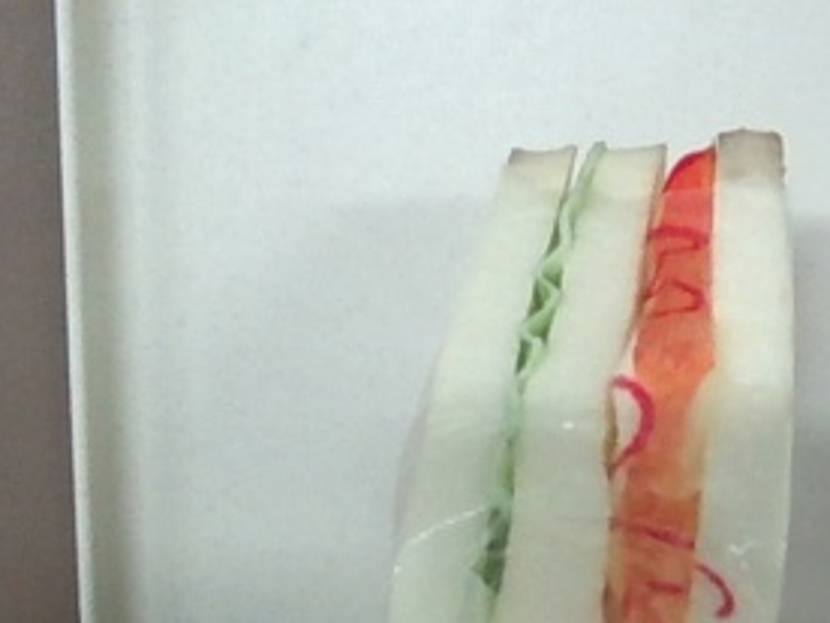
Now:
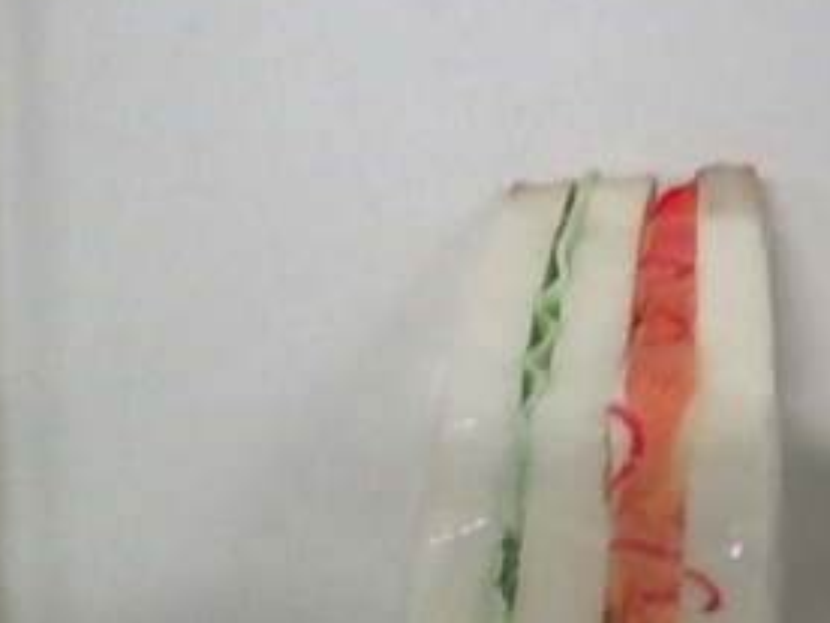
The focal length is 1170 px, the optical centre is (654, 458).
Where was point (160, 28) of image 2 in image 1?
[276, 44]
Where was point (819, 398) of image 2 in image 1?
out of view
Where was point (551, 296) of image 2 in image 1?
moved
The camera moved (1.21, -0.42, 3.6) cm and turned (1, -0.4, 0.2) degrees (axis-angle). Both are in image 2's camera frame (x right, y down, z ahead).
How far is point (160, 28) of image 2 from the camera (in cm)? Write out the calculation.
In image 1: (276, 44)
Lens distortion: small
Corrected for the turn = (276, 44) rotated by (-1, 0.4, -0.2) degrees = (286, 69)
Disparity in x = 286 - 160 = 126 px
Pixels from centre = 286 - 654 = -368 px
Depth = (focal length * move right - pixels from centre * move ahead) / disparity = (1170 * 1.21 - (-368) * 3.6) / 126 = (1415.7 - (-1324.8)) / 126 = 2740.5 / 126 = 21.8 cm
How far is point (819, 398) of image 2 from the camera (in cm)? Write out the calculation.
In image 1: out of view, so can't triangulate
Depth: about 22.1 cm
